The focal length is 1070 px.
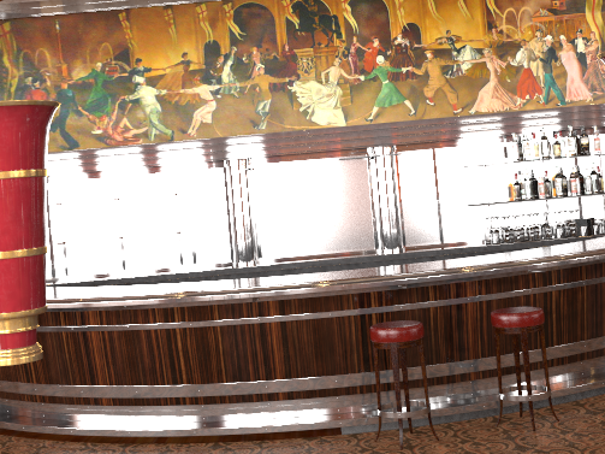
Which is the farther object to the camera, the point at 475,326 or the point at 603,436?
the point at 475,326

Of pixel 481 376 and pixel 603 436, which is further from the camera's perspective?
pixel 481 376

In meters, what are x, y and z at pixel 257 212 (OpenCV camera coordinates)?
(-0.44, -0.15, 10.51)

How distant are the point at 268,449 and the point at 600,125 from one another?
200 inches

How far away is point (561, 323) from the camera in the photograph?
7.84 metres

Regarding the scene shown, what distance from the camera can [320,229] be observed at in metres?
10.5

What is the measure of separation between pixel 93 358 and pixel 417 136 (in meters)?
4.02

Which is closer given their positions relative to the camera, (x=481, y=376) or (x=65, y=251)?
(x=481, y=376)

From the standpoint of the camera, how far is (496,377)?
25.3 ft

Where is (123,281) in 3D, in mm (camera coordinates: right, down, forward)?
(-1685, 504, 10090)

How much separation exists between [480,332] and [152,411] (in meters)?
2.41

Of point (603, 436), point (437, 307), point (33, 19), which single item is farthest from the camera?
point (33, 19)

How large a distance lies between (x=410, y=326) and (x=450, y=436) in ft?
2.61

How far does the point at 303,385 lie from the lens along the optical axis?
7.48m

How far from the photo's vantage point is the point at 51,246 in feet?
34.5

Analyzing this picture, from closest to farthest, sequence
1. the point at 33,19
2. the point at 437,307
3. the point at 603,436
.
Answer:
the point at 603,436
the point at 437,307
the point at 33,19

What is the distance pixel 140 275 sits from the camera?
33.5 feet

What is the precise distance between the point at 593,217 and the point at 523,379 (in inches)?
129

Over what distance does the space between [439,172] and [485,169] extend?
45 cm

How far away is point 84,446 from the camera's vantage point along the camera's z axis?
7684 mm

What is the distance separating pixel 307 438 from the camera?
7308mm

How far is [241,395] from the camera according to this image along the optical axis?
24.7 ft

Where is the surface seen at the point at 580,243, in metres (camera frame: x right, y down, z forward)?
(2.19, 0.13, 8.44)
